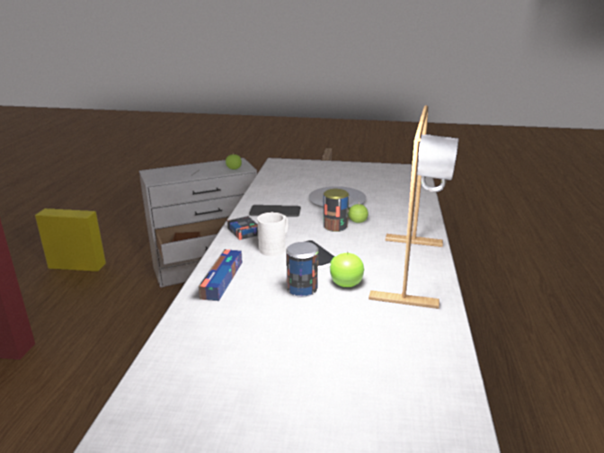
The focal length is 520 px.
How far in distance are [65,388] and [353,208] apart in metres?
1.32

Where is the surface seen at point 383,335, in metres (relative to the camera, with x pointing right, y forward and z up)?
(0.168, 1.063, -0.225)

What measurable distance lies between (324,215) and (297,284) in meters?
0.37

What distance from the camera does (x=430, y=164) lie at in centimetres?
111.2

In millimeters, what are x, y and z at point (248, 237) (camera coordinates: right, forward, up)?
(-150, 1476, -32)

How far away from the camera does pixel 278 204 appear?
169.6 centimetres

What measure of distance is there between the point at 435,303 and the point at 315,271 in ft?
0.92

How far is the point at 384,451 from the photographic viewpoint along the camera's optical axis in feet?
2.63

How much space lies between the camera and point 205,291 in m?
1.18

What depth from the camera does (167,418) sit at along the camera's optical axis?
876 mm

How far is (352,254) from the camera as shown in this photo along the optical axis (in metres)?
1.22

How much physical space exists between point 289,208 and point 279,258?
31.5 centimetres

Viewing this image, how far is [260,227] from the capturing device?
1358 mm

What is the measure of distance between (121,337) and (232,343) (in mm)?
1415

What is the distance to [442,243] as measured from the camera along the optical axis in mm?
1413

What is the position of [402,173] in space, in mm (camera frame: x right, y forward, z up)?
(384, 1969, 205)

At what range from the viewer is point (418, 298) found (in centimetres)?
116.3
